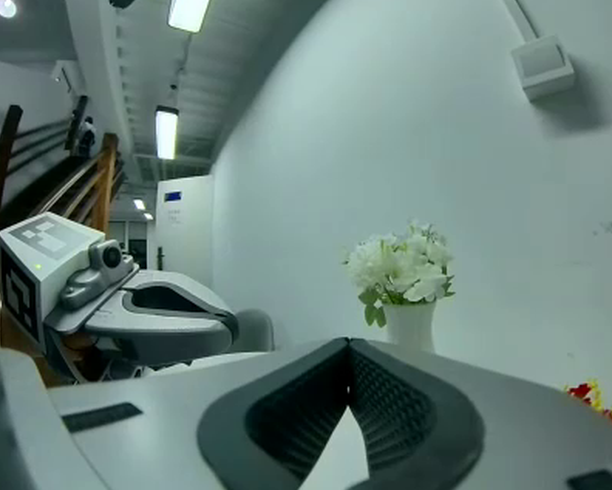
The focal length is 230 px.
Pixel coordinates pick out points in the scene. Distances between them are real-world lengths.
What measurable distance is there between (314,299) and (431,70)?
0.756 meters

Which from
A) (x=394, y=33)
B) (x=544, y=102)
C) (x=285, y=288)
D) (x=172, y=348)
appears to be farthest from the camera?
(x=285, y=288)

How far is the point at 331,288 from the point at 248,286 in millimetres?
935

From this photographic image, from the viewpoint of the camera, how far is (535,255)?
247 millimetres

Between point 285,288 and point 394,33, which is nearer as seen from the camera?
point 394,33

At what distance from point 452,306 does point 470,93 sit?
1.356ft

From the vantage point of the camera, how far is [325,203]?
74.8 cm

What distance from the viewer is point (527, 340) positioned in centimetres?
25.4

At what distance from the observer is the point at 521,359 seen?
259 mm

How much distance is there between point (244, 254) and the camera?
159.8cm

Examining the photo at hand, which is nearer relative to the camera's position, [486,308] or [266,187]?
[486,308]

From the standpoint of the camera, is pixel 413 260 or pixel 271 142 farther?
pixel 271 142

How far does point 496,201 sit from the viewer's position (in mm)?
298

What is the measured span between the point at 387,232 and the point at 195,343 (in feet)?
1.516

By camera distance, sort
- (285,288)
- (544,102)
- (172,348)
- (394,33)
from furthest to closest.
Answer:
1. (285,288)
2. (394,33)
3. (544,102)
4. (172,348)

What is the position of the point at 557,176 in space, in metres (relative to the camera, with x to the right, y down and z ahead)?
(0.355, -0.097, 0.207)

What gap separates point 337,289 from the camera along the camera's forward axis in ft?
2.270

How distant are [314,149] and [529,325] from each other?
0.804 m

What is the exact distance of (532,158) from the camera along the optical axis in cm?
23.6

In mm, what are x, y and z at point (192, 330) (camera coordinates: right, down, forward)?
(-76, 56, 150)

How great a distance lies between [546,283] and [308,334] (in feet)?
2.525

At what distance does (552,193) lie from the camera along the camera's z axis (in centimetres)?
21.6

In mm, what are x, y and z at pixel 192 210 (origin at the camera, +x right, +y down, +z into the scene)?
(-1640, -467, 3302)
